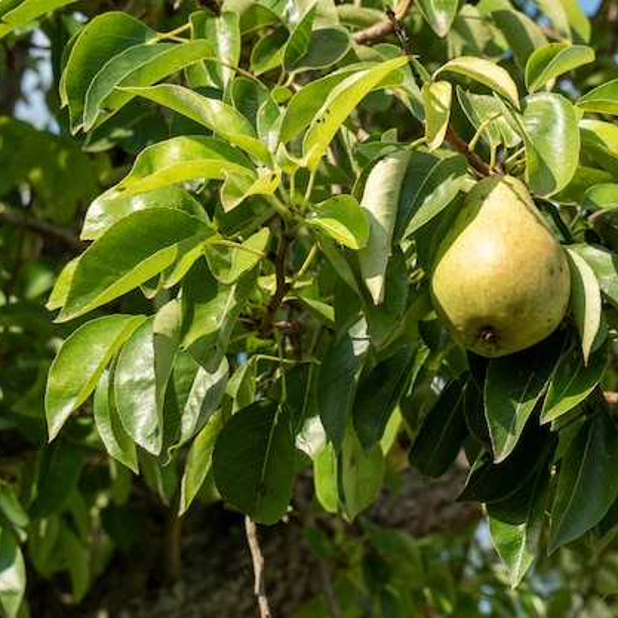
Operator: The pear near (500,271): how wide? Tell me briefly.
Robot: Probably around 6.8 cm.
Operator: How long does the green leaf near (131,257) measure from end to end? Tell me briefly.
Robot: About 8.4 cm.
Operator: Give your best guess for how wide the tree branch near (277,283) is. Tell me briefly.
Robot: 0.6 cm, roughly.
Operator: Let me check the distance from the pear near (500,271) to the tree branch near (277,283). Tell me briefly.
Robot: Roughly 13.0 cm.
